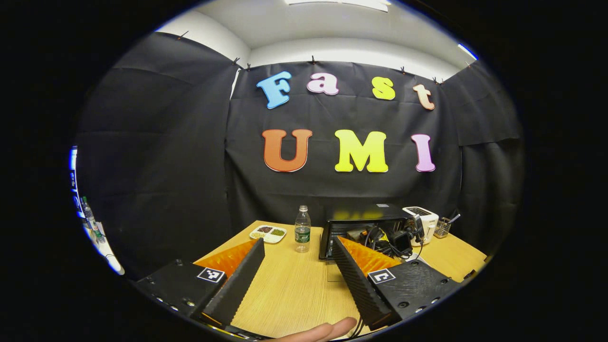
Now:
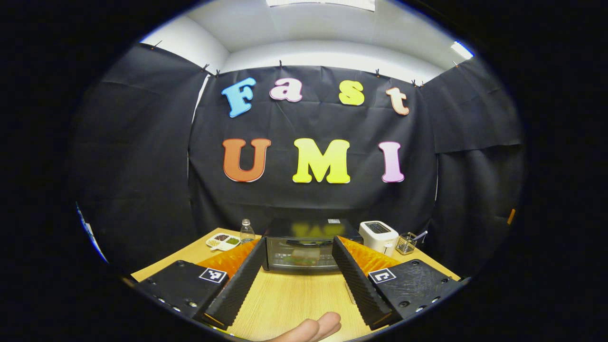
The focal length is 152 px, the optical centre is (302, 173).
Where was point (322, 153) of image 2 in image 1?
[361, 143]
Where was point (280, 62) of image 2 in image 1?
[312, 58]
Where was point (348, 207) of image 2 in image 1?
[387, 195]
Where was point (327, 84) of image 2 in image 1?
[360, 79]
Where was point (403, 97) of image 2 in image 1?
[428, 93]
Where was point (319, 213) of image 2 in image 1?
[361, 201]
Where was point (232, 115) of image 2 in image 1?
[269, 106]
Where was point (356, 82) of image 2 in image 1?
[386, 79]
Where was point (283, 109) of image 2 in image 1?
[321, 101]
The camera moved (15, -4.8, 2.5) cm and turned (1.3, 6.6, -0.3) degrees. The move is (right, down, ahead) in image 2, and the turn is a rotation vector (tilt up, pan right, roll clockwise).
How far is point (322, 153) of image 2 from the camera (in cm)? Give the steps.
In image 1: (361, 143)
Lens distortion: too large to triangulate
Depth by eye ~ 89.2 cm
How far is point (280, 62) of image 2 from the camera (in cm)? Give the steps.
In image 1: (312, 58)
Lens distortion: too large to triangulate
Depth by eye ~ 88.2 cm
